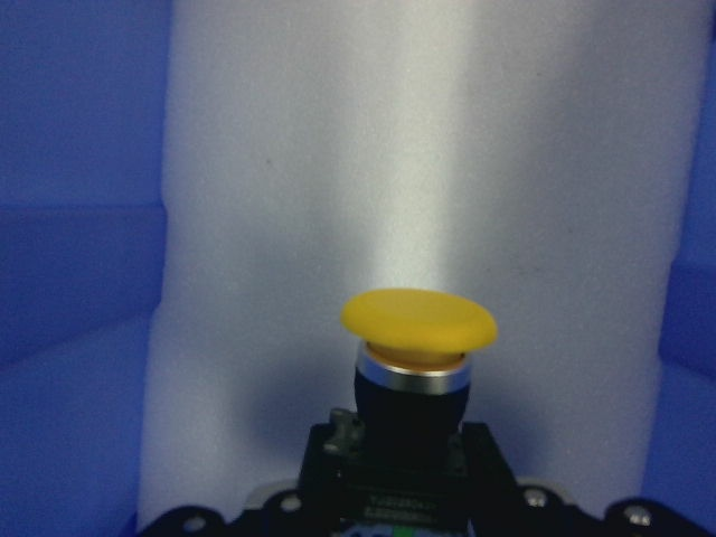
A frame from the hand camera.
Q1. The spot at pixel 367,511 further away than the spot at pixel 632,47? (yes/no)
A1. No

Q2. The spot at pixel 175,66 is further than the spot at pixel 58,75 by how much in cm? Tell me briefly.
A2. Just about 5.6 cm.

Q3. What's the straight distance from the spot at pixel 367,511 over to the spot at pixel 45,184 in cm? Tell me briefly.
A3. roughly 10.7 cm

